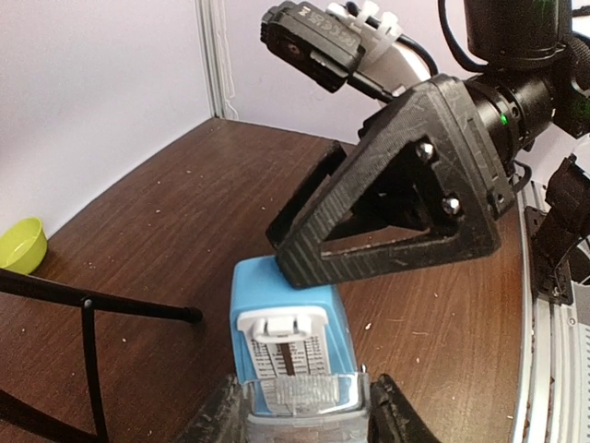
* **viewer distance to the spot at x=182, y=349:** 29.5 cm.
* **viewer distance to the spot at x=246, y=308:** 10.9 cm.
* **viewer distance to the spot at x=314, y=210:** 10.8 cm.
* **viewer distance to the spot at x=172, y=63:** 58.2 cm.
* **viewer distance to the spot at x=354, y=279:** 11.1 cm.
